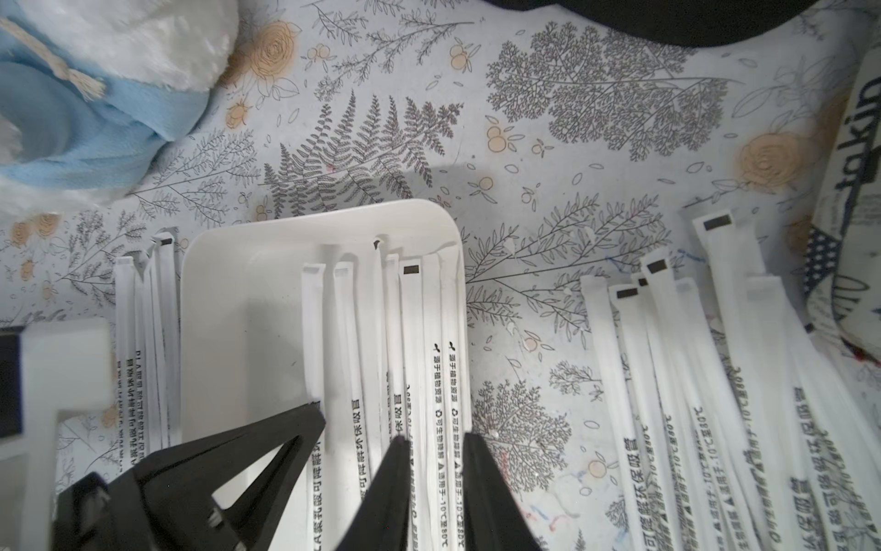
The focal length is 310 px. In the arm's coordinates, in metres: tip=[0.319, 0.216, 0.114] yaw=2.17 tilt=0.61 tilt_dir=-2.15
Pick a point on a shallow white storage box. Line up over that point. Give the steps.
Shallow white storage box: at (238, 296)
Going straight down, the gripper lands at: (479, 380)
Gap right in the image ≈ -0.179 m
Gap up in the image ≈ 0.047 m
Image right, in the arm's axes = (cos(yaw), sin(yaw)) = (cos(2.17), sin(2.17)) = (-0.564, 0.826)
Image up, in the arm's axes = (-sin(yaw), cos(yaw)) = (-0.826, -0.564)
Move = gap right × image right + gap up × image up = -0.179 × (-0.564, 0.826) + 0.047 × (-0.826, -0.564) = (0.062, -0.174) m
Target = tip + move = (0.319, 0.216) + (0.062, -0.174) = (0.381, 0.042) m
Distance to move = √(0.062² + (-0.174)²) = 0.185 m
Lined up to begin with (within 0.02 m)? 0.185 ≥ 0.02, so no
